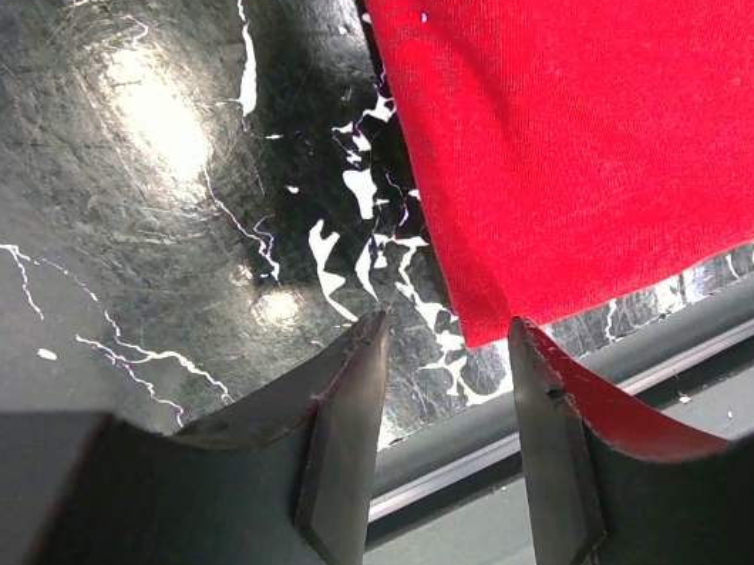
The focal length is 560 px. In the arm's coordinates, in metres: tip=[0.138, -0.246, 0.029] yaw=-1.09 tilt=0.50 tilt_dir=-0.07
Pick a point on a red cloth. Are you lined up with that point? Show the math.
Red cloth: pixel (635, 96)
Going straight down, the gripper lands at: (430, 296)
Offset right in the picture ~ 0.050 m
Offset up in the picture ~ 0.060 m
Picture right, in the arm's axes = (cos(yaw), sin(yaw)) = (cos(-1.09), sin(-1.09)) = (0.462, -0.887)
Picture up, in the arm's axes = (-sin(yaw), cos(yaw)) = (0.887, 0.462)
Move = offset right * picture right + offset up * picture up = 0.050 * (0.462, -0.887) + 0.060 * (0.887, 0.462) = (0.076, -0.017) m
Target = tip + move = (0.138, -0.246) + (0.076, -0.017) = (0.214, -0.263) m
Distance to move = sqrt(0.076**2 + (-0.017)**2) = 0.078 m
Lined up (within 0.02 m)? 0.078 >= 0.02, so no
